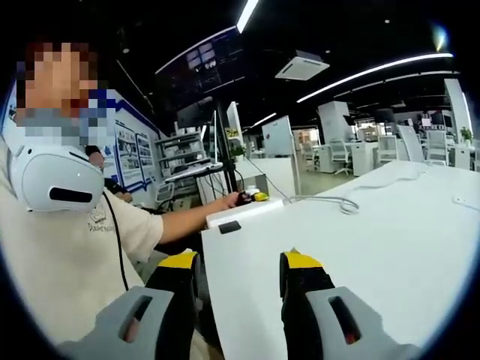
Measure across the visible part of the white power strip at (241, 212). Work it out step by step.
True span ≈ 22.0 cm
Edge pixels: (207, 223), (282, 200)
Span in the image = √((282 - 207)² + (223 - 200)²) = 78 px
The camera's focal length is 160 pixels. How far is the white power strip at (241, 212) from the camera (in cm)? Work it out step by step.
Distance from the camera = focal length × true span / span in the image = 160 × 22.0 / 78 = 45.1 cm
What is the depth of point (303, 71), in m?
2.54
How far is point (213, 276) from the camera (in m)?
0.21
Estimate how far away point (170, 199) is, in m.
2.43
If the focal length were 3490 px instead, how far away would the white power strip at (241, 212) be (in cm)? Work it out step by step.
Distance from the camera = focal length × true span / span in the image = 3490 × 22.0 / 78 = 984.4 cm
